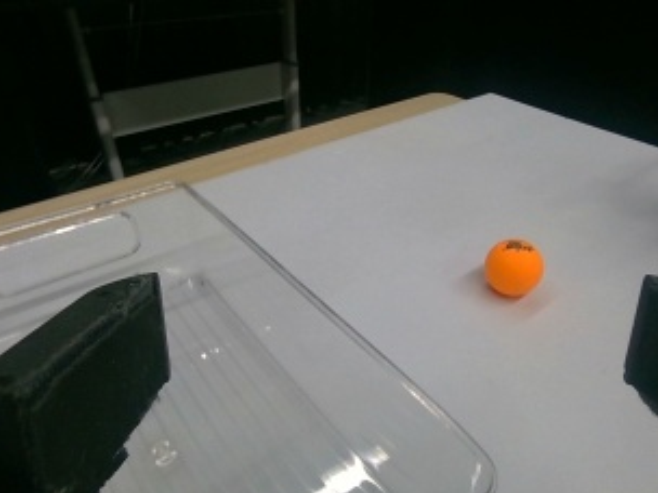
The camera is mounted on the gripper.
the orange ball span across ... 39 mm
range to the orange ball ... 320 mm
